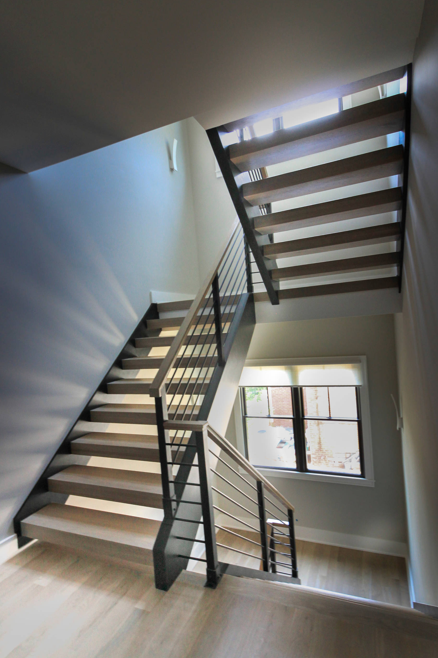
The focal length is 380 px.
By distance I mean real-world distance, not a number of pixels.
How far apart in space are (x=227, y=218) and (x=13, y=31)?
396 centimetres

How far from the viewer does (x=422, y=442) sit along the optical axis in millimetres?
2252

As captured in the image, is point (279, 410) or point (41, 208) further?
point (279, 410)

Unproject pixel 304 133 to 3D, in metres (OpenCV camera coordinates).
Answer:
(0.50, -1.15, 2.21)

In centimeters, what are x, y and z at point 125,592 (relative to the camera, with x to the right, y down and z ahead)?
(-49, 137, 196)

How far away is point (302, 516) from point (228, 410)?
2914 millimetres

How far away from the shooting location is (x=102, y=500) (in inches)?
135

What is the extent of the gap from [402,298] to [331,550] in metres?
3.54

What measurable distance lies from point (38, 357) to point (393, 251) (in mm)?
3687

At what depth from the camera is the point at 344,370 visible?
4849 mm

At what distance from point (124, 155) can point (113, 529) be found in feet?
11.0

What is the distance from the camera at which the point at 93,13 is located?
4.18 ft

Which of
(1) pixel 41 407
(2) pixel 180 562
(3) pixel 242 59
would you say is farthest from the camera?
(1) pixel 41 407

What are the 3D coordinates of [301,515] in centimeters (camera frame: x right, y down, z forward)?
(111, 250, 507)

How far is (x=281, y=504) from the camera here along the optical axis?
17.8ft

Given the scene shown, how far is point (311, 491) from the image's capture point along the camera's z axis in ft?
16.5

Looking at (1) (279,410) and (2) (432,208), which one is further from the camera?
(1) (279,410)

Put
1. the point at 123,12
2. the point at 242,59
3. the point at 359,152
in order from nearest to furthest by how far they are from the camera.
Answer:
the point at 123,12 → the point at 242,59 → the point at 359,152

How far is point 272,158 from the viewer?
2.43m

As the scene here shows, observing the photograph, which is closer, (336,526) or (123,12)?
(123,12)

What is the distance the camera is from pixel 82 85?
5.32 feet

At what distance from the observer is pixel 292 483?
17.0 ft

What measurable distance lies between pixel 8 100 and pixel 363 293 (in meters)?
2.79
